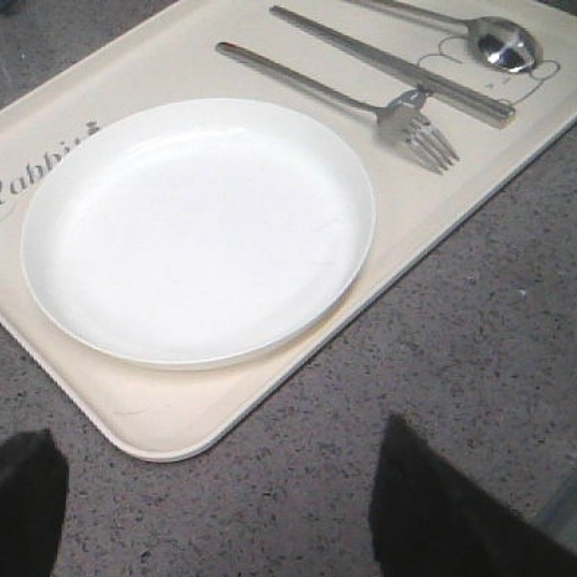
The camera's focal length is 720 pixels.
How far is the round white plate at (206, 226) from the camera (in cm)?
37.2
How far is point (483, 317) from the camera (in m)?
0.339
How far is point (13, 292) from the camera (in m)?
0.382
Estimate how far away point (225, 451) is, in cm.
31.6
